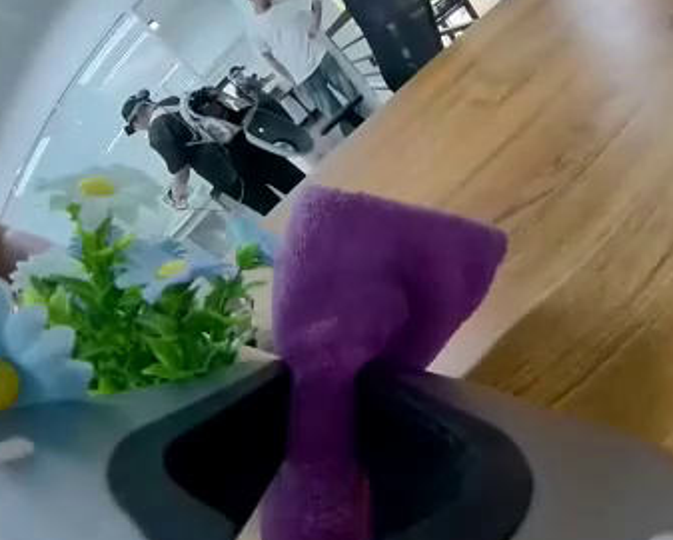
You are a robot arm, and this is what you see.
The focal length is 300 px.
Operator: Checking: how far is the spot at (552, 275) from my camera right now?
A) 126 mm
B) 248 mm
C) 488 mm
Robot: A)
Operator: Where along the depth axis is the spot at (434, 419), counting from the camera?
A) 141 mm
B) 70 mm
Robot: B)
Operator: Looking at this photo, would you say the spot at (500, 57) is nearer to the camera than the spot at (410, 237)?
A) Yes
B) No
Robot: B)
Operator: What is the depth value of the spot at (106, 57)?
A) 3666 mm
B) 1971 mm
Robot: B)
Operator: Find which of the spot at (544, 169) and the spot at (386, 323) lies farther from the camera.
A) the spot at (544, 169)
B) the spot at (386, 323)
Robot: A)
